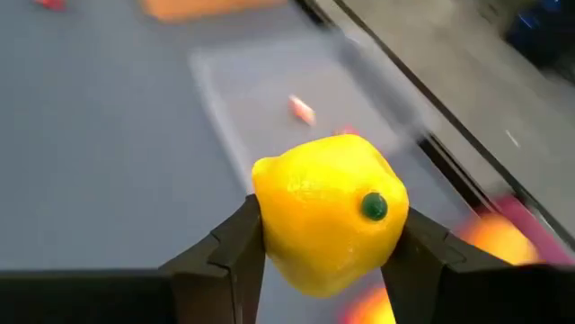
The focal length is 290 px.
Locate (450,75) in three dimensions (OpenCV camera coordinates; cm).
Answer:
(107.4, -57.6, 190.4)

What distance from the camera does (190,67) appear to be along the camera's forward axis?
1.347ft

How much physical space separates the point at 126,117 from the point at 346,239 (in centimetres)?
35.6

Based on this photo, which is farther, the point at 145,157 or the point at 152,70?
the point at 152,70

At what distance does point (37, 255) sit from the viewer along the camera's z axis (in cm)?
26.8

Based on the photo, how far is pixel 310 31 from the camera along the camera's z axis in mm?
498

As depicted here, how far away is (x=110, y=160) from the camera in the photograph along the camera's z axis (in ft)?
1.06

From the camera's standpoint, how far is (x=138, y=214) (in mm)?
303

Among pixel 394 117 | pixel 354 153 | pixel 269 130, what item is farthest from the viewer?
pixel 394 117

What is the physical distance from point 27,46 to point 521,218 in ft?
2.09

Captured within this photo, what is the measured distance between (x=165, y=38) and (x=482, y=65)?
7.497 feet

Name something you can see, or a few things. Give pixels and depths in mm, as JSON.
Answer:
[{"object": "yellow lemon-like fruit", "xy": [328, 211], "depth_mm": 80}]

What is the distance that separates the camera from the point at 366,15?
6.669ft

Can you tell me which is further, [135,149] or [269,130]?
[269,130]

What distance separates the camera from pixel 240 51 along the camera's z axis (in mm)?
443

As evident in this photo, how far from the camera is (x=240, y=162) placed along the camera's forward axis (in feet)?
1.16

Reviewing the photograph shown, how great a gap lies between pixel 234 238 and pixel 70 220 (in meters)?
0.30

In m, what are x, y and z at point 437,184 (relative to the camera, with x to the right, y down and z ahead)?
(0.205, 0.031, 0.397)
